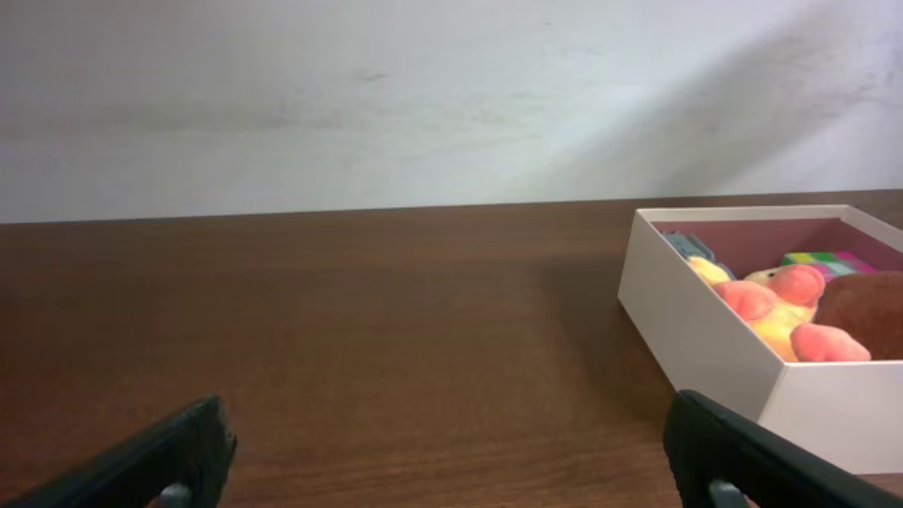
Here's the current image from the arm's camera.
How far are the tips of the gripper jaws from the brown plush, in centimeters? A rough figure will do. Reply in plain English. -> Straight-line range from the fingertips to the brown plush: 33 cm.
